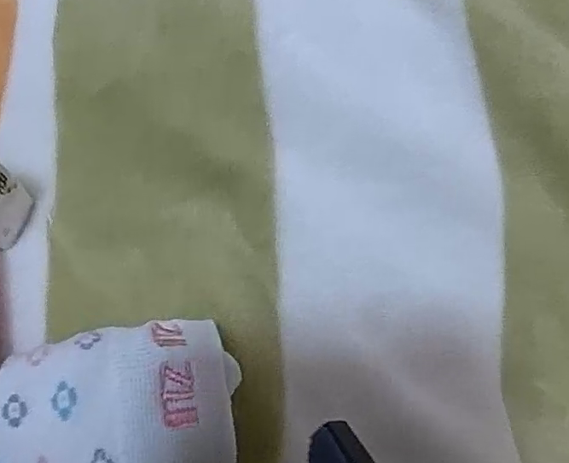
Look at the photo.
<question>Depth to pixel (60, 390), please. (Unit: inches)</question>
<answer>Roughly 4.1 inches from the viewpoint.</answer>
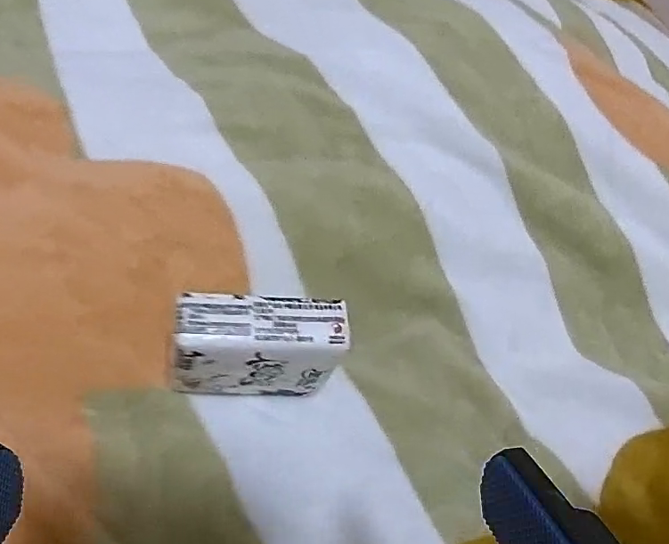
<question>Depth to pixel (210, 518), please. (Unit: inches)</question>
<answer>Roughly 7.2 inches from the viewpoint.</answer>
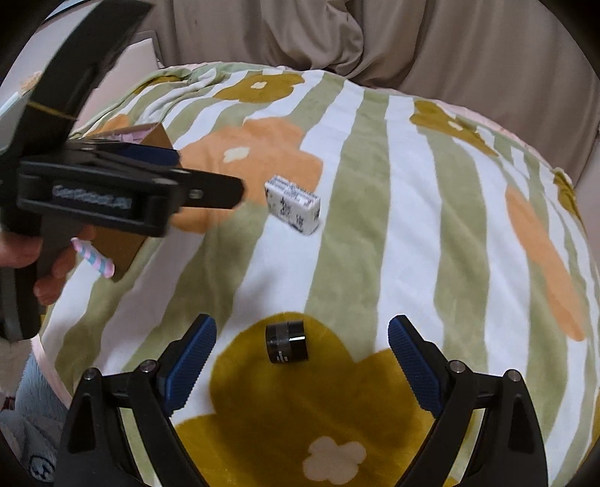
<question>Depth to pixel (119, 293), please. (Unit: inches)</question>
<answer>Roughly 8.1 inches from the viewpoint.</answer>
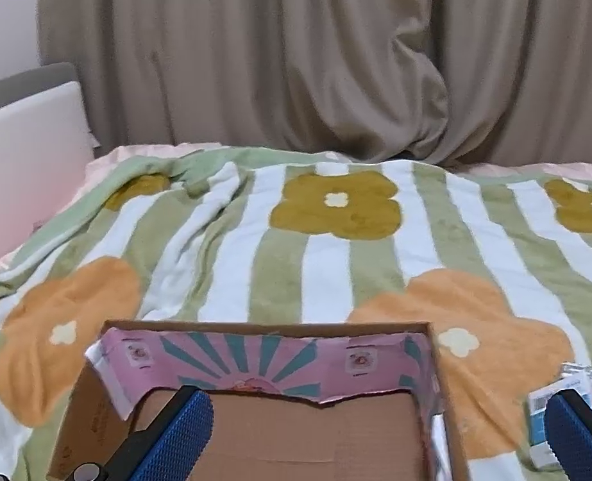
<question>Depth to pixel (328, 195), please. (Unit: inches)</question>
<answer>Roughly 31.6 inches from the viewpoint.</answer>
